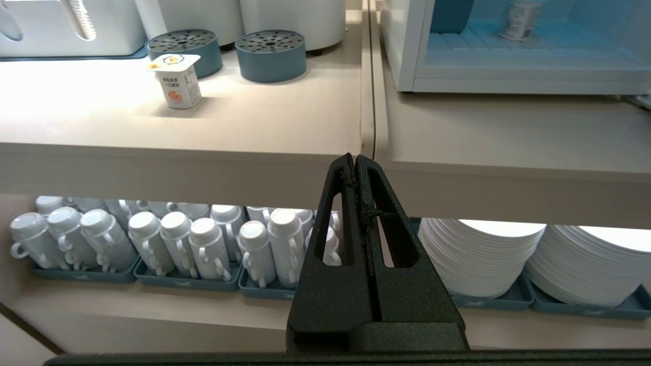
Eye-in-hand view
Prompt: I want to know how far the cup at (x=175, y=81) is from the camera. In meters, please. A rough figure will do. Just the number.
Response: 0.46

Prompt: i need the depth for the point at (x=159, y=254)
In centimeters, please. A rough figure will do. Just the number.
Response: 77

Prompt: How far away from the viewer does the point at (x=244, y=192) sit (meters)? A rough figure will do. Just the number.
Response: 0.45

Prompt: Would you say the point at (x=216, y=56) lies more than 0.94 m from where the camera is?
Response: No

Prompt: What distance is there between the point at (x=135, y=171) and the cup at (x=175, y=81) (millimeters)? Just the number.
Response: 133

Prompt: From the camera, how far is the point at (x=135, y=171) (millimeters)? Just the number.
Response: 435

